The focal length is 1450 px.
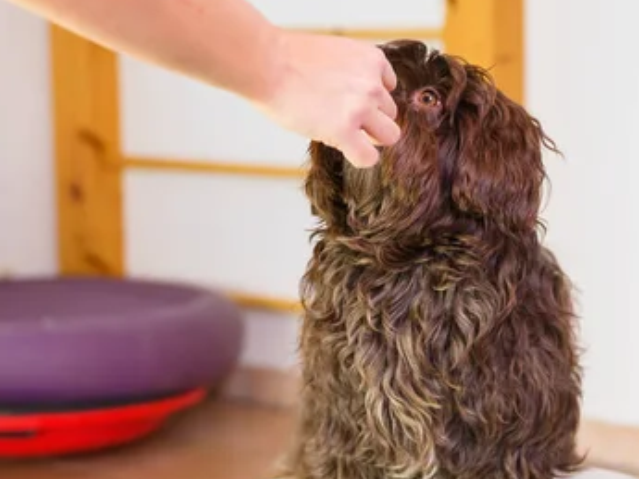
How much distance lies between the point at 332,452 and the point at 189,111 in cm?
181

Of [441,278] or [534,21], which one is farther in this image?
[534,21]

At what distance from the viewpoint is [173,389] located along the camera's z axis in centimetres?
292

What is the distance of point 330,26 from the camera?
3060 mm

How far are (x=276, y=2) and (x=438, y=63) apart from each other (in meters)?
1.70

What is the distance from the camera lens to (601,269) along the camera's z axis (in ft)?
9.08

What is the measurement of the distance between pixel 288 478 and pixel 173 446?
128 centimetres

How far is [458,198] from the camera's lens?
146 centimetres

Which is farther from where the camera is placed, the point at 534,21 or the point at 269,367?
the point at 269,367

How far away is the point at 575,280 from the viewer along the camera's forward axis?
280cm

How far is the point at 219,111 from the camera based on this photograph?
128 inches

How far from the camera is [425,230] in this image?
58.3 inches

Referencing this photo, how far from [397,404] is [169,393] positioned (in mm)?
1469

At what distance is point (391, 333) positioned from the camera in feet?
4.96

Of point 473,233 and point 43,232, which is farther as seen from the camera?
point 43,232

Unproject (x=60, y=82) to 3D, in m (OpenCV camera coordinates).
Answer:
(-0.63, -0.38, 3.51)

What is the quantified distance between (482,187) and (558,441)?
13.4 inches

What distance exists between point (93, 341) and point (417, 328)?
1414 millimetres

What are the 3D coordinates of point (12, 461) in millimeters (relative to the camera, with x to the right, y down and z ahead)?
(-629, 455, 2948)

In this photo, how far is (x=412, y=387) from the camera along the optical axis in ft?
4.95

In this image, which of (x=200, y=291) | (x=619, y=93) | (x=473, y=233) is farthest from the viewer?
(x=200, y=291)

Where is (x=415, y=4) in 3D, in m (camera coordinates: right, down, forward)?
(0.20, -0.48, 2.94)

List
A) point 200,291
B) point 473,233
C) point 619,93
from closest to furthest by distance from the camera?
point 473,233, point 619,93, point 200,291
